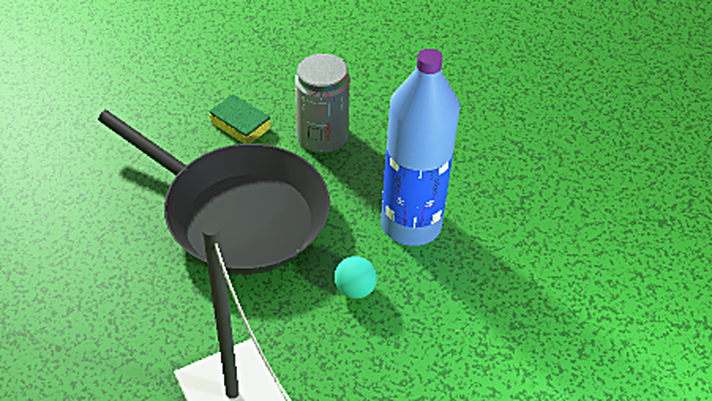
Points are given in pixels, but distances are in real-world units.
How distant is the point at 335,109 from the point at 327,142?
67 mm

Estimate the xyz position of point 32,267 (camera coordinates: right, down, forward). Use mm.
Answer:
(-464, 98, 1265)

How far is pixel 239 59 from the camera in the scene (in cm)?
158.4

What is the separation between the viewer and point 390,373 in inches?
46.41

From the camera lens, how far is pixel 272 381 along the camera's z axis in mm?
1146

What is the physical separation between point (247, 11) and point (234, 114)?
12.27 inches

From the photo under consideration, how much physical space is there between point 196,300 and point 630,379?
0.564m

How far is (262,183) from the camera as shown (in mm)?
1382

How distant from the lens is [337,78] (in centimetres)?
134.0

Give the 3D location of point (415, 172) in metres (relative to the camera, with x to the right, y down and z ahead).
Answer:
(0.077, -0.037, 1.205)

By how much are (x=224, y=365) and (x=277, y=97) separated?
0.582 metres

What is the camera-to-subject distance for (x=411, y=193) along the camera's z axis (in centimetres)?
123.6

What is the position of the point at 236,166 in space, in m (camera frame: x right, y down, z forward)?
(-0.185, -0.052, 1.387)

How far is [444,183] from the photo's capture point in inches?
49.01

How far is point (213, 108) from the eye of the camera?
57.41 inches

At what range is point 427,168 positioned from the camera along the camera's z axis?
1.199 meters
